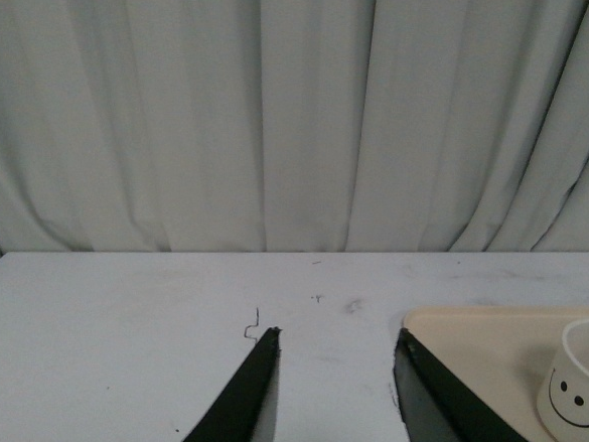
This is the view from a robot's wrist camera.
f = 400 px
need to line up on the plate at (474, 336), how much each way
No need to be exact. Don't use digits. right two hundred one millimetres, down two hundred fifty millimetres
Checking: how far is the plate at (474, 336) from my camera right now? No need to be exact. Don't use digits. four hundred fifty-nine millimetres
